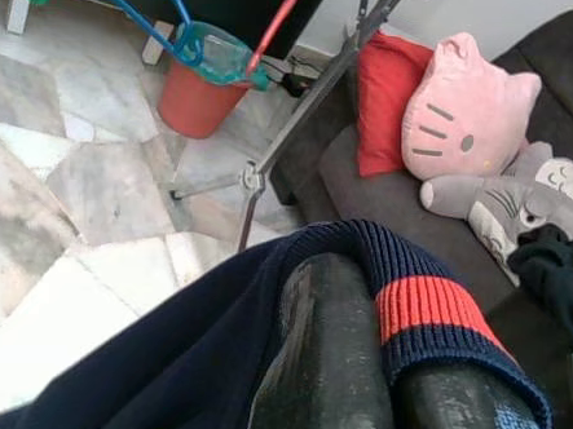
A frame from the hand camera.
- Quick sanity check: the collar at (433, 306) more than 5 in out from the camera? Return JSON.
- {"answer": false}
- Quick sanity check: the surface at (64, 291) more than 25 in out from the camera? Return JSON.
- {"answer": true}
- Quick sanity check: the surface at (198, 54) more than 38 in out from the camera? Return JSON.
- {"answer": true}
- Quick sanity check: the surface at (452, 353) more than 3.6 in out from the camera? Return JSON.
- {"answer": false}
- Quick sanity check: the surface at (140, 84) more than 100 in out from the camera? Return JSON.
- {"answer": false}
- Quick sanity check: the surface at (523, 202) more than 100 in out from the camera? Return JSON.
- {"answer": false}
